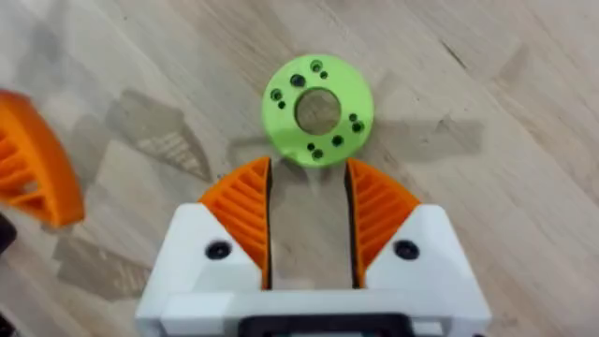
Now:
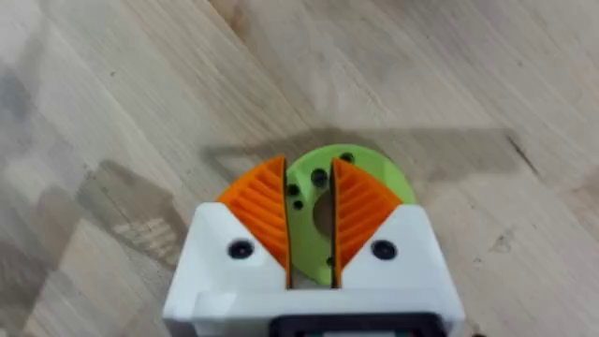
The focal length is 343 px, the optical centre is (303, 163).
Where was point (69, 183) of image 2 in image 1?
[98, 110]
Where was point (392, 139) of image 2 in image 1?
[352, 51]
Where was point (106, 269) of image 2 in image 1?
[134, 177]
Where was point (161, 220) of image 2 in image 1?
[175, 134]
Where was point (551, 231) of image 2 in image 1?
[479, 112]
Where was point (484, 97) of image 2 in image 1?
[420, 11]
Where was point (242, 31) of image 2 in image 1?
out of view
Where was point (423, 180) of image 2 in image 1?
[378, 81]
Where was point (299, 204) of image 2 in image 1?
[283, 104]
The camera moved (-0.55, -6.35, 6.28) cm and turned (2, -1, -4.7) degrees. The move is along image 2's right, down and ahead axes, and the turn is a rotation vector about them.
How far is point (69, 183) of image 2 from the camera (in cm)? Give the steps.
In image 1: (98, 110)
Lens distortion: small
With the camera's turn undone = (98, 110) rotated by (-2, 1, 4.7) degrees = (112, 107)
Parallax in y = 107 - 183 = -76 px
Pixels from centre = 107 - 163 = -56 px
Depth = (focal length · move down - pixels from centre · move ahead) / parallax = (343 · (-6.35) - (-56) · 6.28) / (-76) = (-2178.05 - (-351.68)) / (-76) = -1826.37 / (-76) = 24.0 cm
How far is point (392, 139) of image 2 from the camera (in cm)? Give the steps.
In image 1: (352, 51)
Lens distortion: small
With the camera's turn undone = (352, 51) rotated by (-2, 1, 4.7) degrees = (366, 68)
Parallax in y = 68 - 139 = -71 px
Pixels from centre = 68 - 163 = -95 px
Depth = (focal length · move down - pixels from centre · move ahead) / parallax = (343 · (-6.35) - (-95) · 6.28) / (-71) = (-2178.05 - (-596.6)) / (-71) = -1581.45 / (-71) = 22.3 cm
